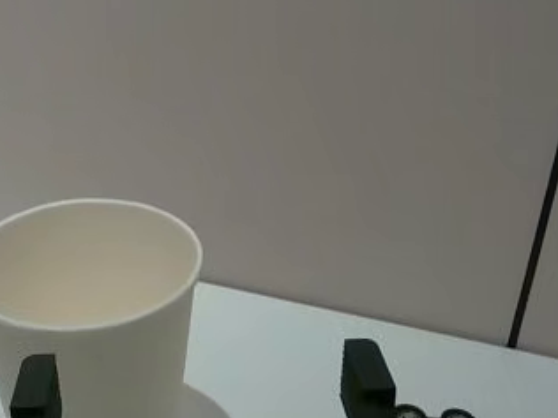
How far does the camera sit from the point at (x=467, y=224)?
I'd estimate 39.3 centimeters.
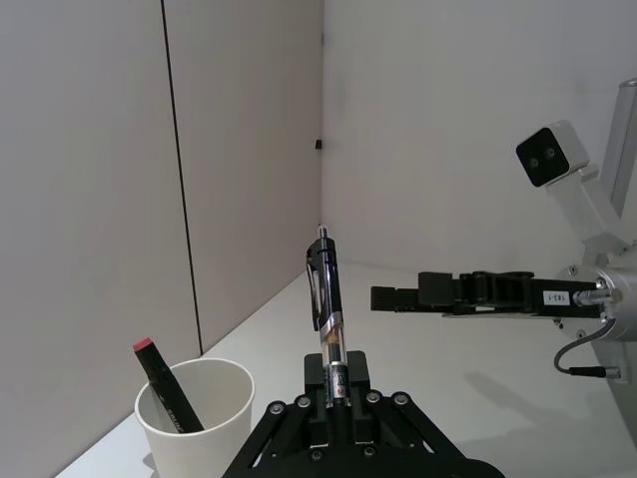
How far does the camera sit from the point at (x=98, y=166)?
I'd estimate 37.1 centimeters.
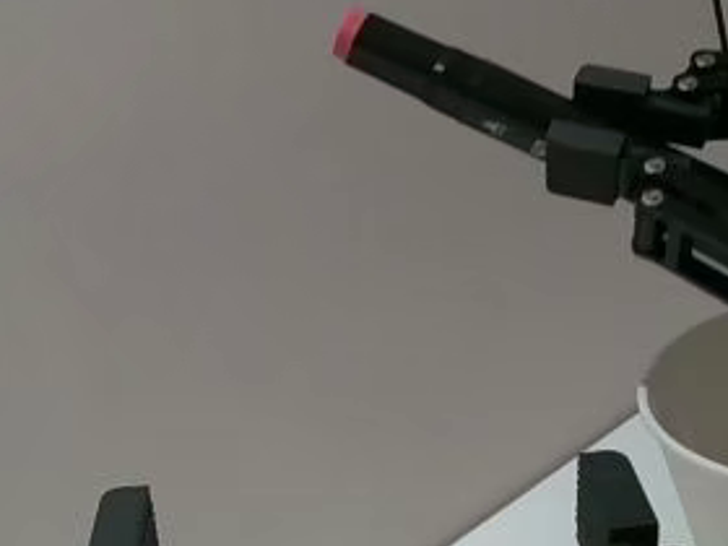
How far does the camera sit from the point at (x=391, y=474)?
I'd estimate 40.1 centimeters.
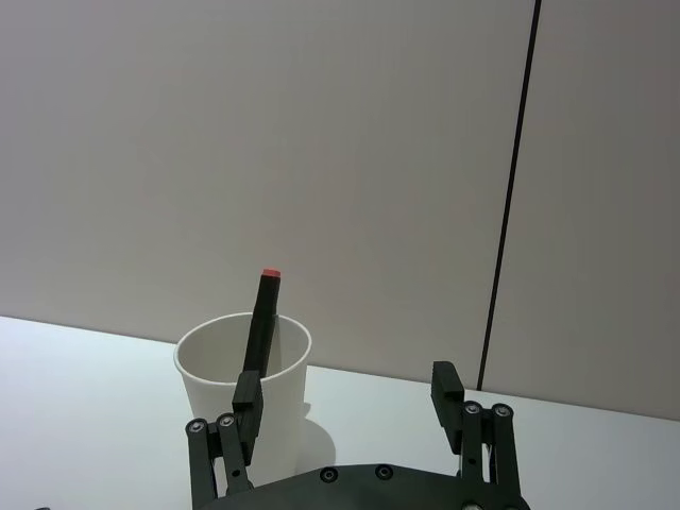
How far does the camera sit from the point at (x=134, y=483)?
I'd estimate 33.2 centimeters.
